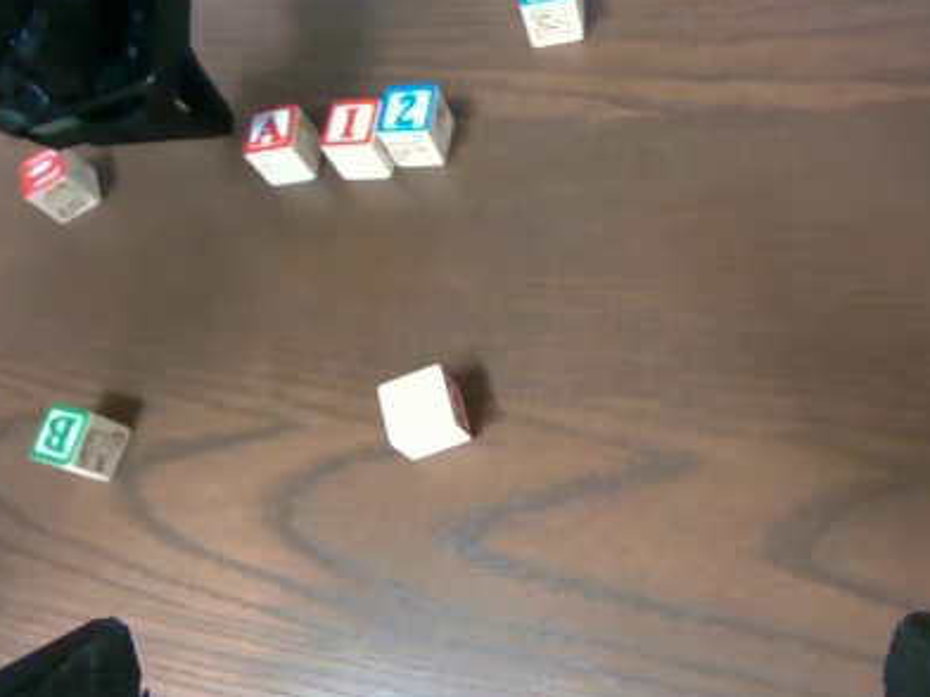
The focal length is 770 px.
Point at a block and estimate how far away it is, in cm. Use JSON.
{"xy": [425, 420], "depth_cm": 34.0}
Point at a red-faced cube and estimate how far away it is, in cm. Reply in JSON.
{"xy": [357, 152], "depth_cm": 40.7}
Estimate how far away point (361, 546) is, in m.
0.358
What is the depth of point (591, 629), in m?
0.319
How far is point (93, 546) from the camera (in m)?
0.397
